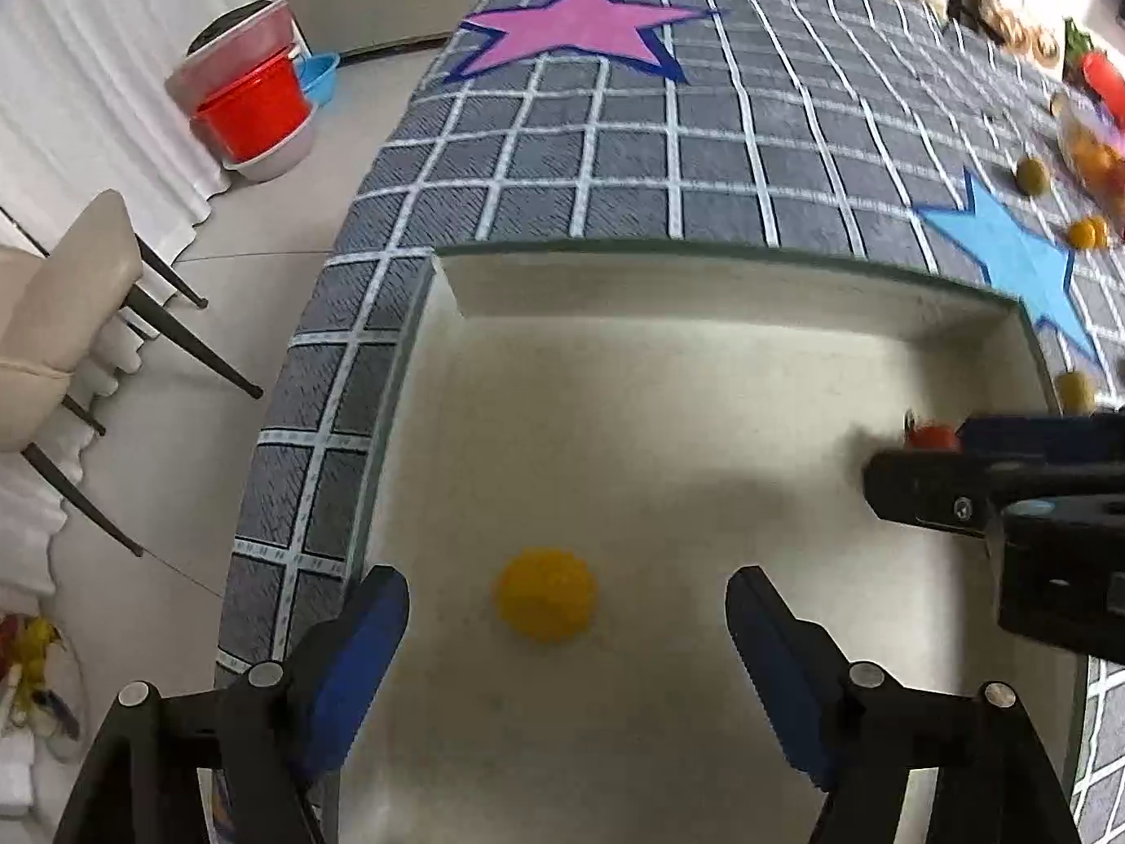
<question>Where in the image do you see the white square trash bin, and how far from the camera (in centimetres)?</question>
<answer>This photo doesn't show any white square trash bin.</answer>
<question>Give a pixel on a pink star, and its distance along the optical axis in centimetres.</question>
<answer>column 578, row 32, 26.7 cm</answer>
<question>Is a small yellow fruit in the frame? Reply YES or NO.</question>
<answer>YES</answer>
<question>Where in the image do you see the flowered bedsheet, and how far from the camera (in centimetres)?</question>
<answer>I can't find the flowered bedsheet in this picture.</answer>
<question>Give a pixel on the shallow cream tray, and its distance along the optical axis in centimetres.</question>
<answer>column 724, row 288, 15.0 cm</answer>
